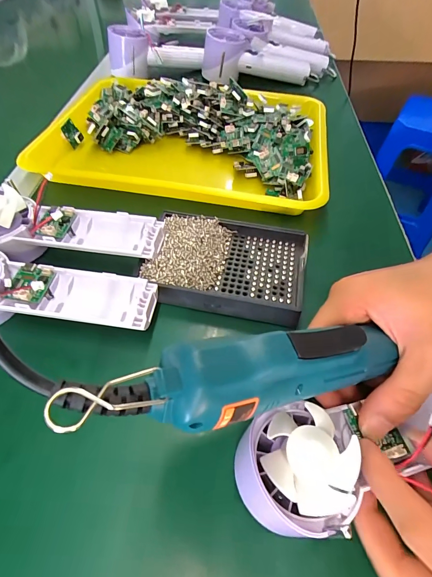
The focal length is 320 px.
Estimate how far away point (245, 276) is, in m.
0.264
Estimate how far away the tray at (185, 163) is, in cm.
40.4
